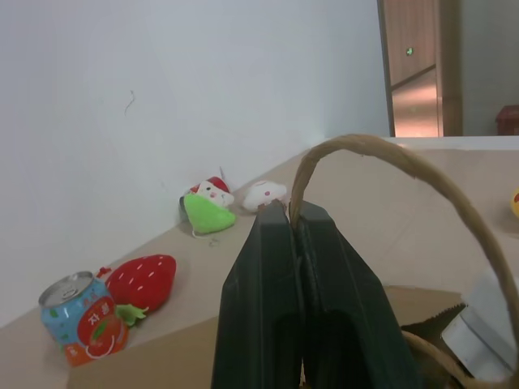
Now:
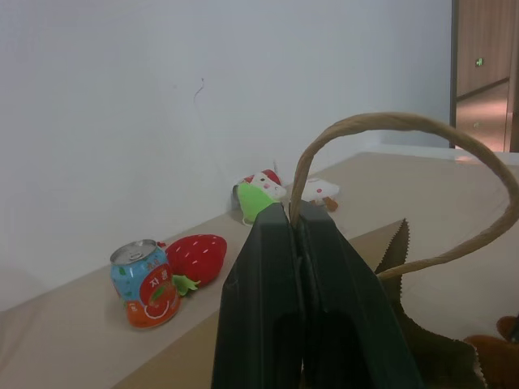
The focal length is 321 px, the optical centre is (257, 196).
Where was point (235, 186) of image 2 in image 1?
[181, 198]
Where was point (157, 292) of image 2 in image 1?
[99, 329]
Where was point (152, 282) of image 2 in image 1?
[91, 319]
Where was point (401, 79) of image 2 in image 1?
[338, 73]
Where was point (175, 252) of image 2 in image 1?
[117, 280]
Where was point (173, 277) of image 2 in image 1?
[116, 308]
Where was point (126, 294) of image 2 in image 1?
[62, 337]
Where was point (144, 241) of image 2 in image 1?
[79, 274]
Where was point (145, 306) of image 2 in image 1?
[86, 347]
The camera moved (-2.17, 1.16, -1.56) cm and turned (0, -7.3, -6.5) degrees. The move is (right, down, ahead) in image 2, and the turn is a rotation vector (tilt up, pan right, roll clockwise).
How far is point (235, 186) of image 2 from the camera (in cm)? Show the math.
In image 1: (181, 198)
Lens distortion: small
Without the rotation = (181, 198) rotated by (0, 7.3, 6.5) degrees = (223, 192)
Parallax in x = 223 - 235 = -12 px
Pixels from centre = 223 - 257 = -34 px
Depth = (focal length * move right - pixels from centre * move ahead) / parallax = (321 * (-2.17) - (-34) * (-1.56)) / (-12) = (-696.57 - 53.04) / (-12) = -749.61 / (-12) = 62.5 cm
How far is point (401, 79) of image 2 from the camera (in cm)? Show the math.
In image 1: (338, 73)
Lens distortion: small
Without the rotation = (338, 73) rotated by (0, 7.3, 6.5) degrees = (397, 80)
Parallax in x = 397 - 401 = -4 px, too small to triangulate
Estimated depth: about 92.9 cm
